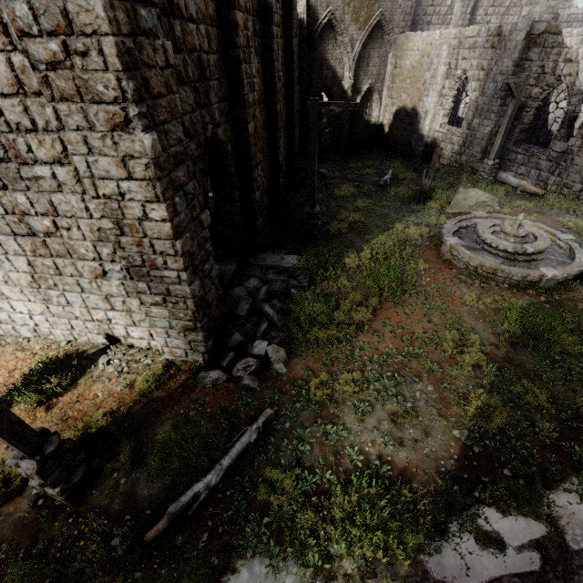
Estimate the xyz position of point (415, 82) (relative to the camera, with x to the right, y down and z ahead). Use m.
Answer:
(8.61, -14.48, 20.19)

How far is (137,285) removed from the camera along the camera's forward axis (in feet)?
19.3

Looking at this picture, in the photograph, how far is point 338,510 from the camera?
4504mm

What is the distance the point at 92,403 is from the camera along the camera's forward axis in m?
6.46

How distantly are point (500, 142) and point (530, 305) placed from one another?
1077cm

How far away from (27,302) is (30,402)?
2.45m

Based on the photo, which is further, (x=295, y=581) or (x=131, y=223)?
(x=131, y=223)

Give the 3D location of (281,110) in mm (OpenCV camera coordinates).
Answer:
(-448, -7730, 12461)

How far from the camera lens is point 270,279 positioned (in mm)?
9430

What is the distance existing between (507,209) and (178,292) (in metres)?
14.1

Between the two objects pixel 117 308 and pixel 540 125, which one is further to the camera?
pixel 540 125

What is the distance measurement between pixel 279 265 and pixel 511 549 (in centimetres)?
825

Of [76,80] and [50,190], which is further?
[50,190]

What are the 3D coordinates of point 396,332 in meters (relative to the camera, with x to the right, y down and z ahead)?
(2.70, 1.04, 7.49)

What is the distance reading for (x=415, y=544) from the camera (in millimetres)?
4324

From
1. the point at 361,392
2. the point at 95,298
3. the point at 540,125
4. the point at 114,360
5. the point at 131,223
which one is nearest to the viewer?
the point at 131,223

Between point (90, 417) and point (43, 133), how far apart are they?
5418 mm

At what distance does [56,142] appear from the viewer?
4.56 meters

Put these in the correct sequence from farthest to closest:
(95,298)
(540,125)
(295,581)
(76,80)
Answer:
(540,125) → (95,298) → (295,581) → (76,80)

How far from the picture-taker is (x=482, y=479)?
16.2 ft

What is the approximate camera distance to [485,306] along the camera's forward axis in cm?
806

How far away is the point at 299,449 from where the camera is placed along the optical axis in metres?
5.43

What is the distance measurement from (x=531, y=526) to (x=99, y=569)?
6.48 metres
